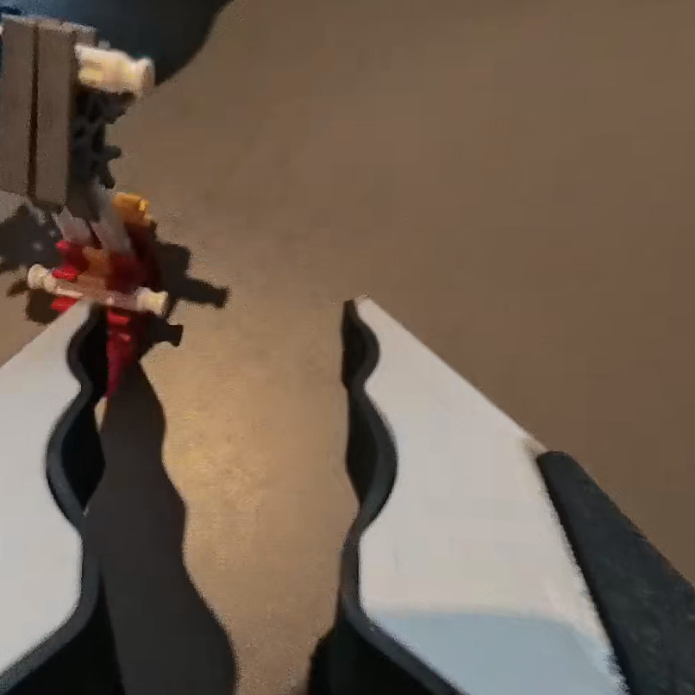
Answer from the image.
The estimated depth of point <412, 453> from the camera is 9.5 cm.
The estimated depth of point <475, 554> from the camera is 8.0 cm.
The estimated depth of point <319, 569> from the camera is 15.5 cm.
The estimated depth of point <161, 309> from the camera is 15.5 cm.
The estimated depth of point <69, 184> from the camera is 11.8 cm.
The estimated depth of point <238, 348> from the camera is 17.0 cm.
